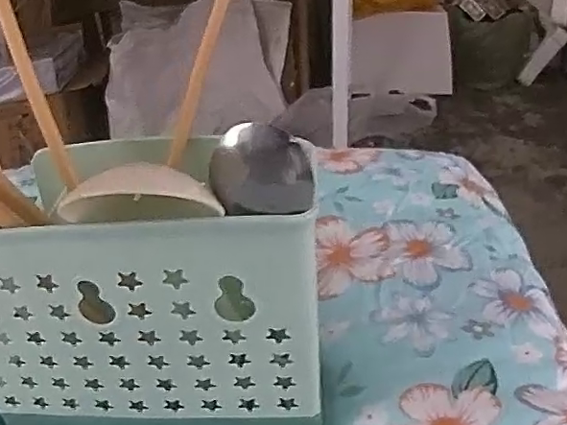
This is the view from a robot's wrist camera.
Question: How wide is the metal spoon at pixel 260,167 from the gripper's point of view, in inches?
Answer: 1.3 in

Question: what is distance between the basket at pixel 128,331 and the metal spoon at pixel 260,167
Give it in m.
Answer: 0.094 m

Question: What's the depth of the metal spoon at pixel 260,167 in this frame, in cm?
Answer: 18.4 cm

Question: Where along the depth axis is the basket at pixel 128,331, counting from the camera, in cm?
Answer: 22.7 cm

